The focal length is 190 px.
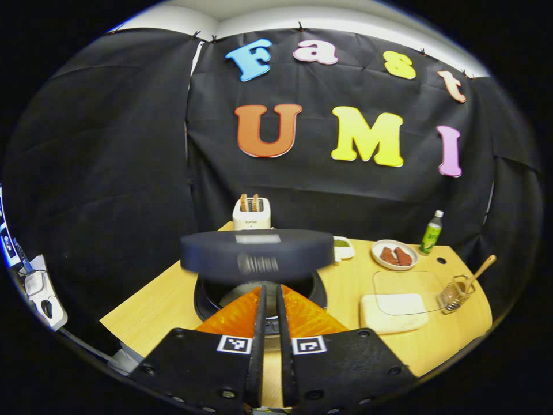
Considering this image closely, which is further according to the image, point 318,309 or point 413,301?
point 413,301

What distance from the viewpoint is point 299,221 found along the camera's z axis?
32.80 inches

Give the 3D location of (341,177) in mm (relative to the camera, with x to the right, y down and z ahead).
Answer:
(283, -149, 748)

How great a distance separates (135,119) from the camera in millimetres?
544

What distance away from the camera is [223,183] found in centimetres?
85.1

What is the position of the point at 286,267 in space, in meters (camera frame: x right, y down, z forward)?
(0.009, 0.063, 0.164)

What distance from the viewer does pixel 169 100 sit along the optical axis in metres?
0.647

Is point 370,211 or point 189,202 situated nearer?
point 370,211

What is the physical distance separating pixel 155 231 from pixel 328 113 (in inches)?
40.66

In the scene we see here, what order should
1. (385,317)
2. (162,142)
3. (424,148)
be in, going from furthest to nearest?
1. (162,142)
2. (424,148)
3. (385,317)

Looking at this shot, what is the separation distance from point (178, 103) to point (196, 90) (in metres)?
0.130

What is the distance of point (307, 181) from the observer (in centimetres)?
78.6

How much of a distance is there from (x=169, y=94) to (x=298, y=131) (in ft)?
2.292

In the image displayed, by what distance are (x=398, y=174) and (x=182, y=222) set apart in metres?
1.094

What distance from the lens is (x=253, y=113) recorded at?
75.6cm

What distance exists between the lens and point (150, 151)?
26.09 inches

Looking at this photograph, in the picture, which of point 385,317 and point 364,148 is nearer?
point 385,317

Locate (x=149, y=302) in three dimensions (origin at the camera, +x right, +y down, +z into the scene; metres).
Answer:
(-0.331, 0.279, 0.328)

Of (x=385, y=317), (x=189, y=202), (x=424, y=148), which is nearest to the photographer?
(x=385, y=317)

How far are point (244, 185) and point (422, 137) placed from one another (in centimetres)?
89.7

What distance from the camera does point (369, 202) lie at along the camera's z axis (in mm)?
732

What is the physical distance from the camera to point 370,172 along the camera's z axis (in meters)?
0.710

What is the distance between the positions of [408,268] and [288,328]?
60.4 centimetres
